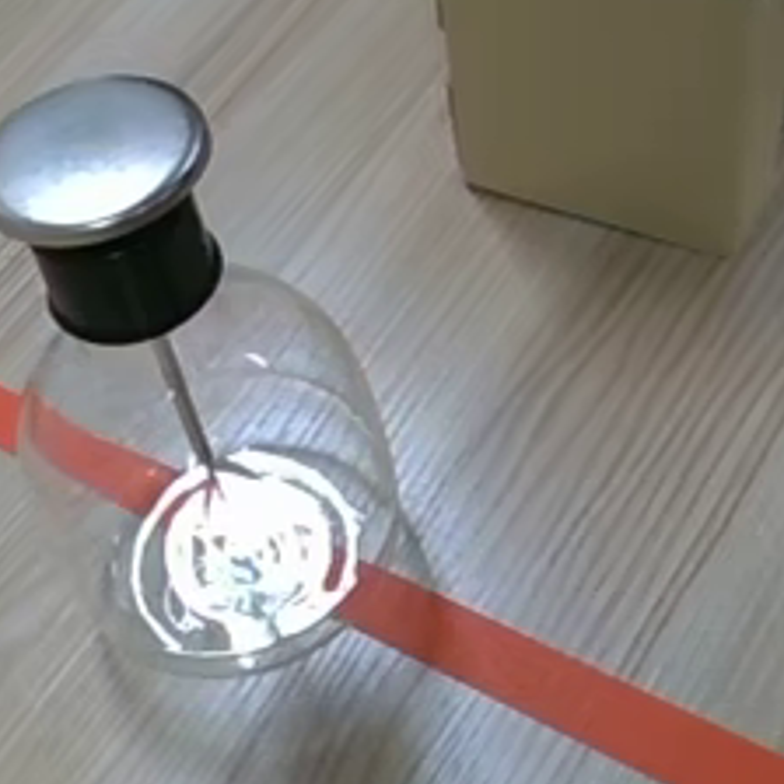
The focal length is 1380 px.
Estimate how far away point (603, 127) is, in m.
0.411
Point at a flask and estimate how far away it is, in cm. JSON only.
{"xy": [197, 442], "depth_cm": 32.0}
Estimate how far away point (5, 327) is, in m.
0.477
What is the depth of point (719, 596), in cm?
35.8
